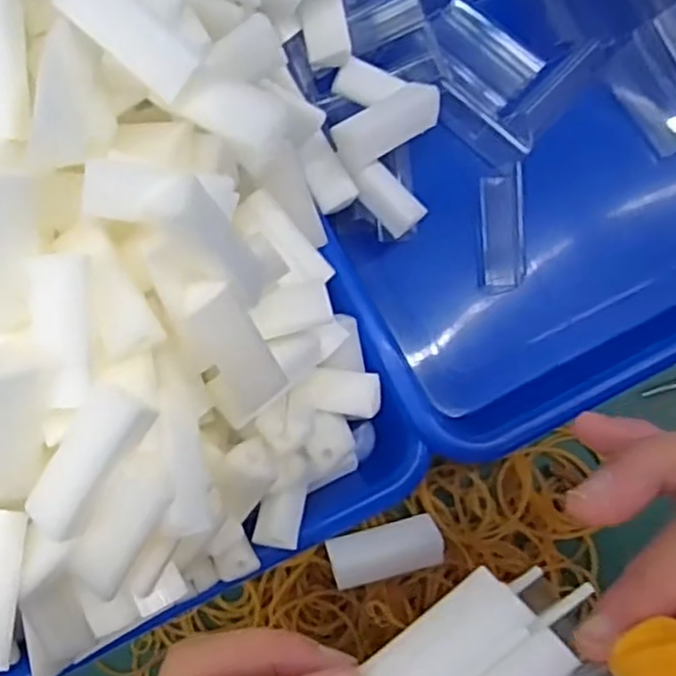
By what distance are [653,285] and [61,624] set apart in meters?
0.311

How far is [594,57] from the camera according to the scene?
379 mm

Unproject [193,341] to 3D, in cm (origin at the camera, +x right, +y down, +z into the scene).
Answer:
(-4.8, 0.1, 22.4)

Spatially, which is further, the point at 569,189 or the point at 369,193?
the point at 569,189

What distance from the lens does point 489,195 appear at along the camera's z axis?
35.8 centimetres

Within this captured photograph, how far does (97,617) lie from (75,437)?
77mm

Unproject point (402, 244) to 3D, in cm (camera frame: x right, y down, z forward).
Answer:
(2.6, -4.3, 34.9)

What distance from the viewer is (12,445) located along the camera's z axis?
0.197m

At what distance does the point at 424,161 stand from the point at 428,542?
0.575ft

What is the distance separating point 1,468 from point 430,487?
0.195m

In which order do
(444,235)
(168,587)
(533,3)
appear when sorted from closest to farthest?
(168,587), (444,235), (533,3)

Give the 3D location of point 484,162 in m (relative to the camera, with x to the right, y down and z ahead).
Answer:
(0.064, -0.081, 0.358)

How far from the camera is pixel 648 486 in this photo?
191mm

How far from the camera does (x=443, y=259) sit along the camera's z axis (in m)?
0.354

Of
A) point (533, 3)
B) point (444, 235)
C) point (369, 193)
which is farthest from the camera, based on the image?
point (533, 3)

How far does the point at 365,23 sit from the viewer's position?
0.358m

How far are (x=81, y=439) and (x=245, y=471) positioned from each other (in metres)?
0.069

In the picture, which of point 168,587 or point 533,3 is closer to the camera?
point 168,587

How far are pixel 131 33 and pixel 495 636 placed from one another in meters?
0.190

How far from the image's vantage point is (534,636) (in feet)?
0.553

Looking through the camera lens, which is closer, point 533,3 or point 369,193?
point 369,193

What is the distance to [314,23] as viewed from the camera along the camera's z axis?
1.007 feet

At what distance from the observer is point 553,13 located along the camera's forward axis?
0.388 m
